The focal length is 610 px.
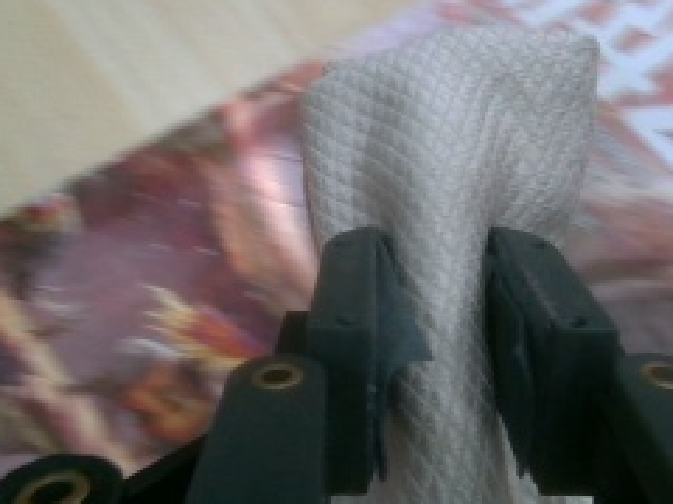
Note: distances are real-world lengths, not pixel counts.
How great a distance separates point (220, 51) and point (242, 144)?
3.3 centimetres

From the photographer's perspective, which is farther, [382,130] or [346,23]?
[346,23]

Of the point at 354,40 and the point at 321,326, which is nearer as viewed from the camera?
the point at 321,326

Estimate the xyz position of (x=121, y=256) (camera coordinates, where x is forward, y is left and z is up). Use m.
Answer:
(0.119, 0.041, -0.001)

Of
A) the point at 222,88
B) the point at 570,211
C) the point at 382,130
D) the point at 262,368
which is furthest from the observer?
the point at 222,88

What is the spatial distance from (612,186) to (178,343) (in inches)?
3.65

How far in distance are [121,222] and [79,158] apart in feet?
0.079

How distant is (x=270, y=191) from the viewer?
0.124 metres

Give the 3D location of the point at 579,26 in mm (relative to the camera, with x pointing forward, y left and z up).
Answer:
(142, -59, 55)

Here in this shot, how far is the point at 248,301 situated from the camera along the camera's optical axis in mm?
115

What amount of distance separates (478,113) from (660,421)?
0.049 meters

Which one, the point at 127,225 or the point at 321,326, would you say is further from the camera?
the point at 127,225

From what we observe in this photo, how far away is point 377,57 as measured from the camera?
0.094m

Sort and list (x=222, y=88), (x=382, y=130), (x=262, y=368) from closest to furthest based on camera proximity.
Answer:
(x=262, y=368), (x=382, y=130), (x=222, y=88)

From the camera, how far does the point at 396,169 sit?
0.088 m

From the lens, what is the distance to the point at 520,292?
7.7cm

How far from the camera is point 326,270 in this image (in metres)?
0.081

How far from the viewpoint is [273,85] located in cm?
13.5

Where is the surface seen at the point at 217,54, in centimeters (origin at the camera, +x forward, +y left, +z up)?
(14.7, 2.8, 4.7)

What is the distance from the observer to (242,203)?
123 millimetres

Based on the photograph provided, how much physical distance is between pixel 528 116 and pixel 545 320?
38 millimetres

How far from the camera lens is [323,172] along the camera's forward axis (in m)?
0.098

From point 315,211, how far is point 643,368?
63 millimetres
